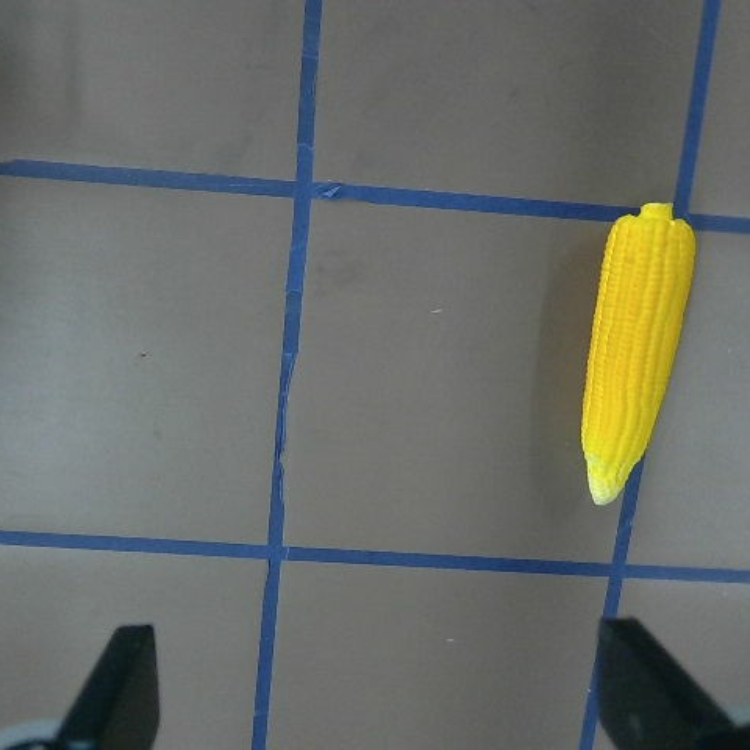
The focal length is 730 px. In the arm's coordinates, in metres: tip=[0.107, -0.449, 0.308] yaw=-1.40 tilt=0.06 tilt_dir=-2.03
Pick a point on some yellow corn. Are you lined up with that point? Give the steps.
Yellow corn: pixel (647, 272)
Going straight down, the gripper lands at: (319, 401)
Error right in the picture ≈ 0.189 m
Error up in the picture ≈ 0.077 m
Picture right, in the arm's axes = (cos(yaw), sin(yaw)) = (cos(-1.40), sin(-1.40)) = (0.170, -0.985)
Picture up, in the arm's axes = (-sin(yaw), cos(yaw)) = (0.985, 0.170)
Move = error right · picture right + error up · picture up = 0.189 · (0.170, -0.985) + 0.077 · (0.985, 0.170) = (0.108, -0.173) m
Goal = tip + move = (0.107, -0.449) + (0.108, -0.173) = (0.215, -0.622) m
Length of the move = √(0.108² + (-0.173)²) = 0.204 m
Lined up (within 0.02 m)? 0.204 ≥ 0.02, so no
